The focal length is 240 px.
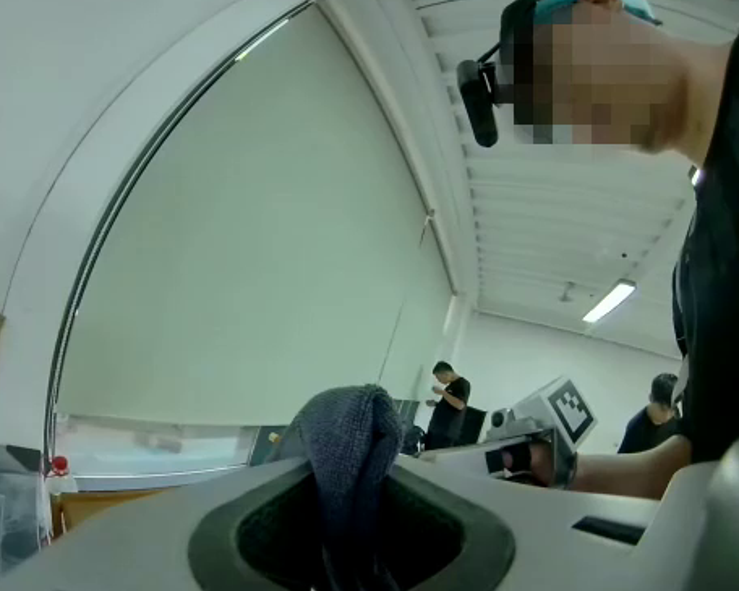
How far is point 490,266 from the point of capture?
3218 millimetres

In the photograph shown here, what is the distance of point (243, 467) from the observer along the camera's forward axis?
908 millimetres

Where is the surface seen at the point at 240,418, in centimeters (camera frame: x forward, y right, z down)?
(75.7, -47.8, 45.2)

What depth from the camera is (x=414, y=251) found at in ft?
6.693

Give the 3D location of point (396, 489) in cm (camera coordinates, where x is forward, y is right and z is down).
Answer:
(7.1, 1.1, 6.9)

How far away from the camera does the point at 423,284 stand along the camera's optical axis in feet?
7.705

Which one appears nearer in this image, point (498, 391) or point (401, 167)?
point (401, 167)

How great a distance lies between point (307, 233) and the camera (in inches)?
39.47

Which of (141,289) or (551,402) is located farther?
(141,289)

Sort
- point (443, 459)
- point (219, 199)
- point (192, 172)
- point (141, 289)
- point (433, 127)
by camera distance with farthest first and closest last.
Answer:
1. point (433, 127)
2. point (219, 199)
3. point (192, 172)
4. point (141, 289)
5. point (443, 459)

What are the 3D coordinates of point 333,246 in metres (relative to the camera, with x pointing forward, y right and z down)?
(1.155, -0.170, -0.234)

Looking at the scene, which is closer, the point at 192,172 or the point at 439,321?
the point at 192,172

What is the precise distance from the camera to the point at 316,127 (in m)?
0.974

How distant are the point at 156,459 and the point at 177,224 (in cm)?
98.9

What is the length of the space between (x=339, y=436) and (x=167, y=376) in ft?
2.467

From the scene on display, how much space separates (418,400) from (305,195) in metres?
2.681

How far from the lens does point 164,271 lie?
0.536m

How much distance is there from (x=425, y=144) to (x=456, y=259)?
1526 millimetres

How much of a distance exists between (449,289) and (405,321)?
1521mm

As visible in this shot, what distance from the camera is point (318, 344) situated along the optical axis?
1.128 m

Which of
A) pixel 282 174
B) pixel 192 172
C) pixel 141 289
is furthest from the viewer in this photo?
pixel 282 174

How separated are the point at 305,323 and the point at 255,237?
0.426 metres

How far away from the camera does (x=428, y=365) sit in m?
2.939
